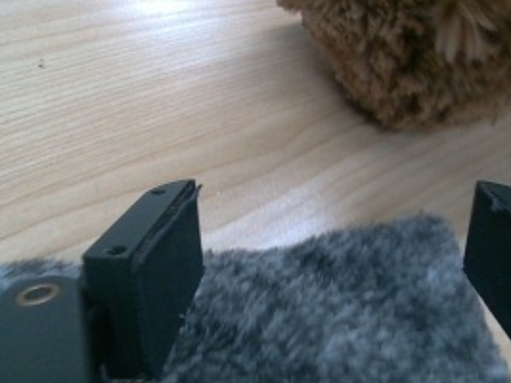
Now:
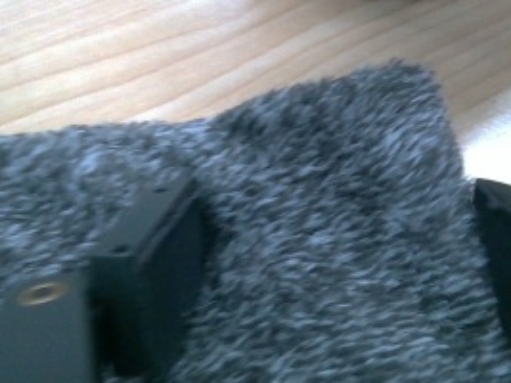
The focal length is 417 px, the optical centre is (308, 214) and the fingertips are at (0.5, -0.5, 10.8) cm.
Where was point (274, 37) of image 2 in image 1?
[313, 166]
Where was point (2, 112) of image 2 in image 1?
[90, 226]
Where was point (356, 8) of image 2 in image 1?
[375, 144]
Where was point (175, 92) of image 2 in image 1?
[237, 213]
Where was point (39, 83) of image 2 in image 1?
[118, 200]
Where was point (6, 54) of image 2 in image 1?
[86, 172]
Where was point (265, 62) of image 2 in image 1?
[308, 188]
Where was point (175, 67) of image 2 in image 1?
[235, 190]
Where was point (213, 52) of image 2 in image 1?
[265, 178]
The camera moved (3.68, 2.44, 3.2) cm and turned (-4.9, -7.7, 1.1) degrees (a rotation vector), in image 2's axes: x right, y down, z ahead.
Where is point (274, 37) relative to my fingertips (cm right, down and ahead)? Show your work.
In image 1: (313, 166)
Lens distortion: small
Without the rotation = (313, 166) rotated by (4.9, 7.7, -1.1) degrees = (369, 128)
Disparity in x = 369 - 274 = 95 px
Pixels from centre = 369 - 308 = 61 px
Depth = (focal length * move right - pixels from centre * move ahead) / disparity = (417 * 3.68 - 61 * 3.2) / 95 = (1534.56 - 195.2) / 95 = 1339.36 / 95 = 14.1 cm
Right of the camera = (x - centre x) * depth / focal length = (274 - 308) * 14.1 / 417 = -1.1 cm
Down from the camera = (y - centre y) * depth / focal length = (37 - 214) * 14.1 / 417 = -6.0 cm
Offset = (right, down, depth) - fingertips = (-1.1, -6.0, 14.1) - (0.5, -0.5, 10.8) = (-1.6, -5.5, 3.3) cm
Between the fingers? no
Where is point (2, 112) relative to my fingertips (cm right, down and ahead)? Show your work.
In image 1: (90, 226)
Lens distortion: small
Without the rotation = (90, 226) rotated by (4.9, 7.7, -1.1) degrees = (157, 194)
Disparity in x = 157 - 2 = 155 px
Pixels from centre = 157 - 308 = -151 px
Depth = (focal length * move right - pixels from centre * move ahead) / disparity = (417 * 3.68 - (-151) * 3.2) / 155 = (1534.56 - (-483.2)) / 155 = 2017.76 / 155 = 13.0 cm
Right of the camera = (x - centre x) * depth / focal length = (2 - 308) * 13.0 / 417 = -9.5 cm
Down from the camera = (y - centre y) * depth / focal length = (112 - 214) * 13.0 / 417 = -3.2 cm
Offset = (right, down, depth) - fingertips = (-9.5, -3.2, 13.0) - (0.5, -0.5, 10.8) = (-10.0, -2.7, 2.2) cm
Between the fingers? no
